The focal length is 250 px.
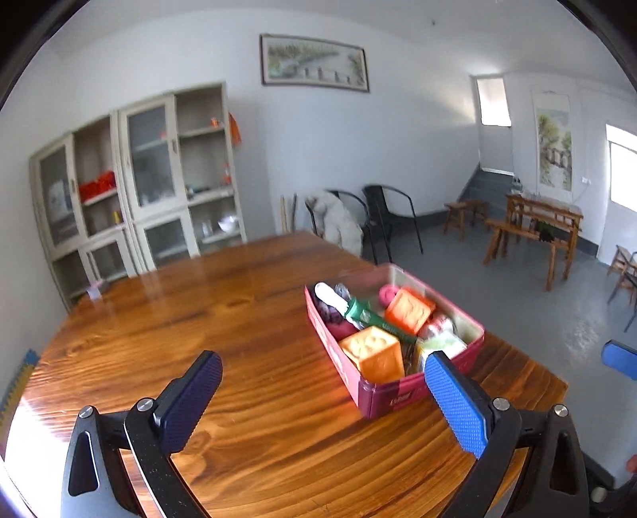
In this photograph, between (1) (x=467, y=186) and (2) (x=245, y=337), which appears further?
(1) (x=467, y=186)

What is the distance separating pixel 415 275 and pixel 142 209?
7.357 feet

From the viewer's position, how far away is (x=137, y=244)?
1352mm

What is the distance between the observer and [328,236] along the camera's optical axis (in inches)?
79.00

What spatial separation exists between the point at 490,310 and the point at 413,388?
172.4 centimetres

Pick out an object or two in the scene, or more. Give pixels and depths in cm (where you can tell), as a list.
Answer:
- white cabinet (139, 175): 123.7 cm
- green tube (368, 315): 31.1 cm
- small table (545, 203)
- pink rectangular tin (382, 393): 21.0 cm
- wooden table (239, 311): 45.4 cm

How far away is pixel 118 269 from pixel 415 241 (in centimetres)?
308.2

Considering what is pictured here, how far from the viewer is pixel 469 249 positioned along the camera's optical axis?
8.184 feet

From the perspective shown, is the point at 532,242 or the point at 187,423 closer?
the point at 187,423

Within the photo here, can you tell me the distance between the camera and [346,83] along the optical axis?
194.8 centimetres

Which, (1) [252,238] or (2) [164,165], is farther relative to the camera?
(1) [252,238]

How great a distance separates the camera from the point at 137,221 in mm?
1300

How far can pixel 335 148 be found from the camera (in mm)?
2199

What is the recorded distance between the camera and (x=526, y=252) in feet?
7.479

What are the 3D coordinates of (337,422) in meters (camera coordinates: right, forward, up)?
(0.016, 0.233, -0.153)

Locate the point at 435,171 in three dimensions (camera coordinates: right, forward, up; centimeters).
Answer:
(158.5, 295.6, 151.5)

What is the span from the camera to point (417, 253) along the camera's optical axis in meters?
2.504

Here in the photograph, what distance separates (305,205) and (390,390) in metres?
2.035
